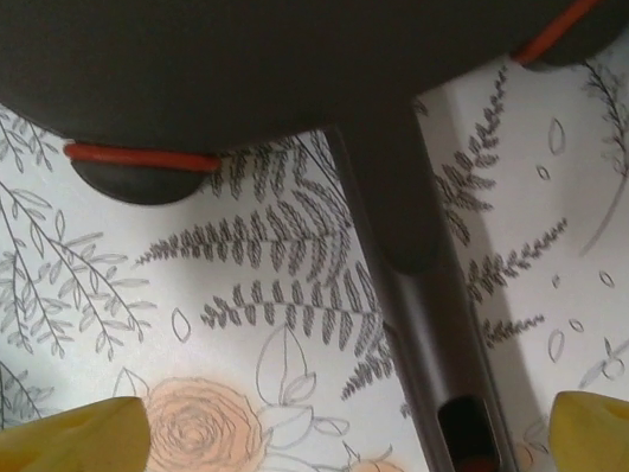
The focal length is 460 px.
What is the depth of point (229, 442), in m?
0.14
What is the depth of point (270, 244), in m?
0.12
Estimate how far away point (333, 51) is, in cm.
8.9
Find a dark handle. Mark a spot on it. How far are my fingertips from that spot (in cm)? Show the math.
Where the fingertips would meet: pixel (348, 415), depth ≈ 9.4 cm
Dark handle: pixel (378, 145), depth ≈ 9.5 cm
Ahead = object depth - fingertip depth = 9.5 - 9.4 = 0.1 cm
Right of the fingertips ≈ 0.6 cm
Down from the fingertips ≈ -5.5 cm
Total distance = √(ahead² + right² + down²) = √(0.1² + 0.6² + (-5.5)²) = 5.5 cm
